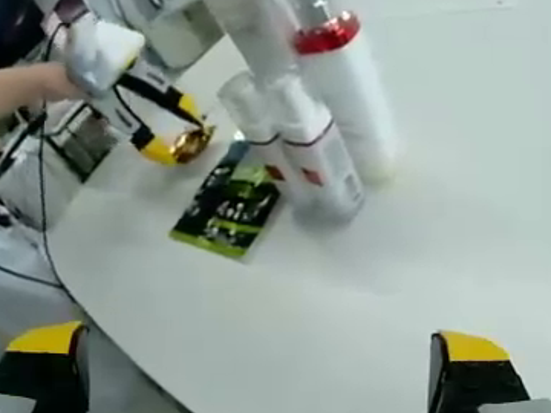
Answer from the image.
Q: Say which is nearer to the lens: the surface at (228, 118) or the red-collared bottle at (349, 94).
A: The red-collared bottle at (349, 94).
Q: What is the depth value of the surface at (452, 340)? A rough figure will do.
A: Approx. 82 millimeters.
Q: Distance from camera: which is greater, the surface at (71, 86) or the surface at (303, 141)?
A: The surface at (71, 86).
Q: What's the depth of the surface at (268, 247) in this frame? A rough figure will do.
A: Approx. 264 millimeters.
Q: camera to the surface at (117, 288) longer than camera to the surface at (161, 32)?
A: No.
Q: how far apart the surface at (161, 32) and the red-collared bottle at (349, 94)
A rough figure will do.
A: Approx. 3949 millimeters.
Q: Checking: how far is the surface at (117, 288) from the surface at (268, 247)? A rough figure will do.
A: Approx. 183 millimeters.
